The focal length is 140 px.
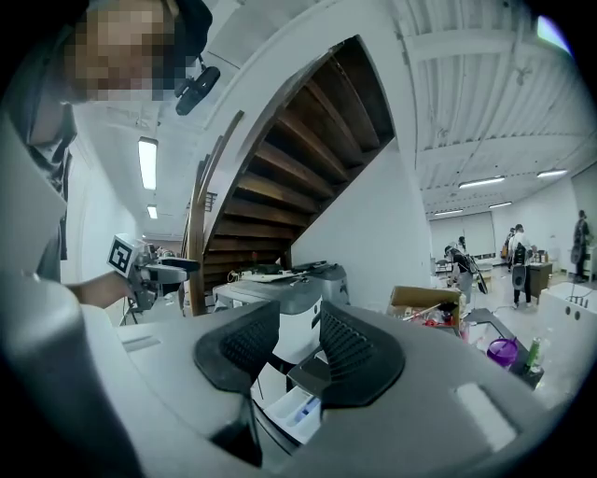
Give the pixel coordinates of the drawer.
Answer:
[299,411]

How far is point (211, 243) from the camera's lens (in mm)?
1282

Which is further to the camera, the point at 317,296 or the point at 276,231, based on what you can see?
the point at 276,231

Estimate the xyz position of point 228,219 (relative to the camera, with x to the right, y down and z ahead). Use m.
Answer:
(-0.733, -0.138, 1.355)

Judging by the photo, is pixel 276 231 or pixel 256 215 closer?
pixel 256 215

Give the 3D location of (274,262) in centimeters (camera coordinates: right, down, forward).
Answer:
(-40.5, 48.6, 226.6)

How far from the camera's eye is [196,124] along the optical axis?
1047mm

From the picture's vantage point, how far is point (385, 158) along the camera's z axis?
138.9 cm

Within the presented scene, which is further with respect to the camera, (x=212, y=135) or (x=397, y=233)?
(x=397, y=233)

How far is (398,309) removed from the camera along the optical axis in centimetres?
90.3

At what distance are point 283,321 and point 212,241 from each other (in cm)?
108.3

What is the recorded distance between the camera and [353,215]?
5.260 ft

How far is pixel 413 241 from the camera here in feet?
3.977

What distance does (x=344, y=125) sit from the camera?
40.93 inches

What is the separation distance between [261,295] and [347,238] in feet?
4.076

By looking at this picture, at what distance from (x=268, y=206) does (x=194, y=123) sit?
1.216 metres

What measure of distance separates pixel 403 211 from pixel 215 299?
1.856 m

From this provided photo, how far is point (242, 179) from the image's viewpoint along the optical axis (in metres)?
1.006
